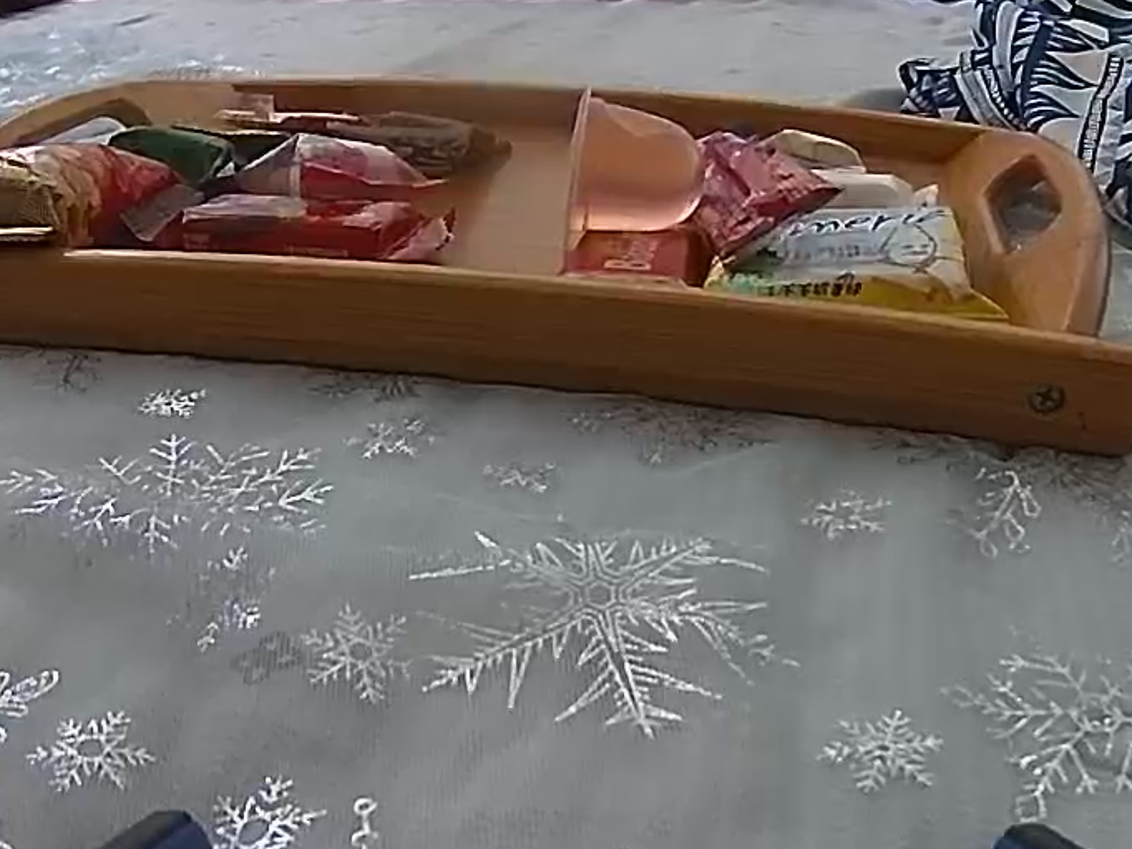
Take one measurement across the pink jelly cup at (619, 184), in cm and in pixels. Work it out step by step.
Physical size ≈ 3.5 cm
Edge pixels: (573, 183), (699, 188)
Size in the image = sqrt((699 - 573)^2 + (188 - 183)^2) = 126 px
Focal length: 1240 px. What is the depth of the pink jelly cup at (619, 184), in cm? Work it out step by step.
Depth = focal length * physical size / size in the image = 1240 * 3.5 / 126 = 34.4 cm
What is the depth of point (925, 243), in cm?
30.9
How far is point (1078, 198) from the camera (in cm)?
32.3
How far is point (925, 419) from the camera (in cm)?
27.0
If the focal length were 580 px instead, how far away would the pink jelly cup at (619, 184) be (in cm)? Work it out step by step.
Depth = focal length * physical size / size in the image = 580 * 3.5 / 126 = 16.1 cm
